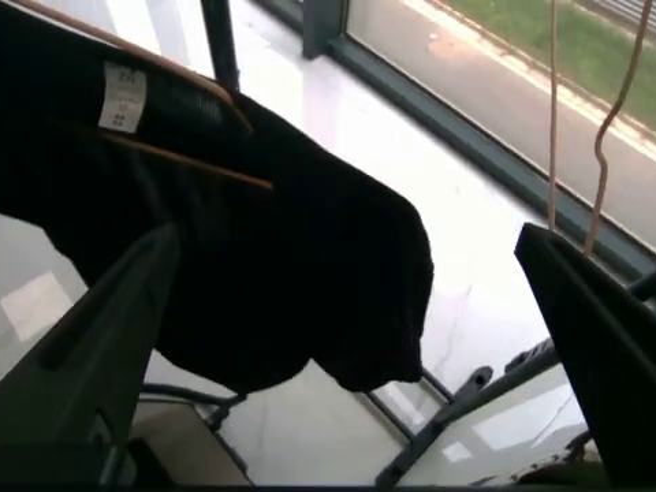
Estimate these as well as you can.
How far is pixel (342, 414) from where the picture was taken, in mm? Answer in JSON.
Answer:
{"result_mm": 1095}
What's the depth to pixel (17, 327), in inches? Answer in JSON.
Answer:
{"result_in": 45}
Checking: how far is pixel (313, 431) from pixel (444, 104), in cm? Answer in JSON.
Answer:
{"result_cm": 113}
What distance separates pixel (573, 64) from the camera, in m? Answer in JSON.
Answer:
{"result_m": 1.18}
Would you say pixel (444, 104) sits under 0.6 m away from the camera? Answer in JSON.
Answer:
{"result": false}
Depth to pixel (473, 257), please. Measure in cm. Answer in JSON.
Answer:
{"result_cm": 131}
